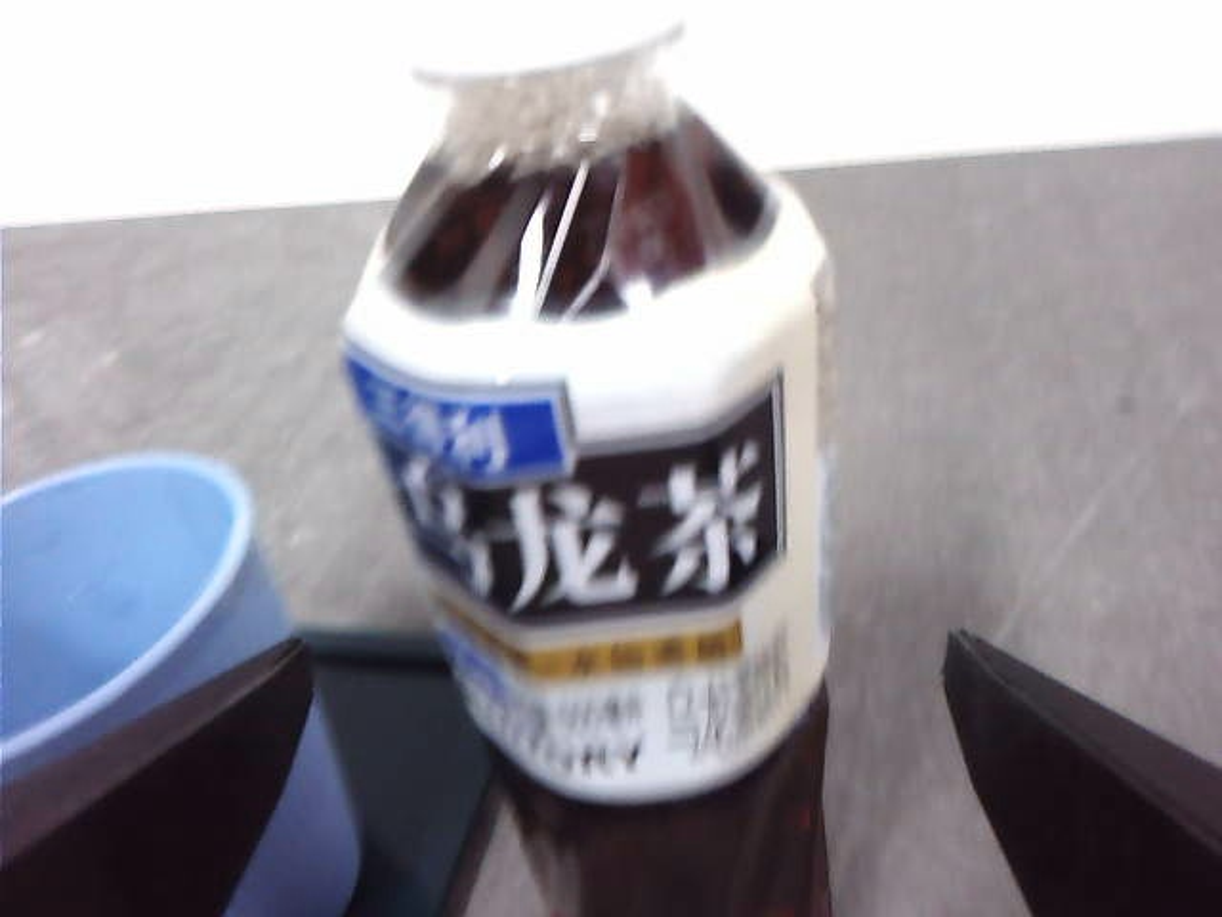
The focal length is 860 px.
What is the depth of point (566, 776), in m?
0.140
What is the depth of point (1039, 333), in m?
0.387
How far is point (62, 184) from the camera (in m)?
0.677
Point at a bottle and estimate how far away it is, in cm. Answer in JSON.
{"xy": [583, 333], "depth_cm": 9.9}
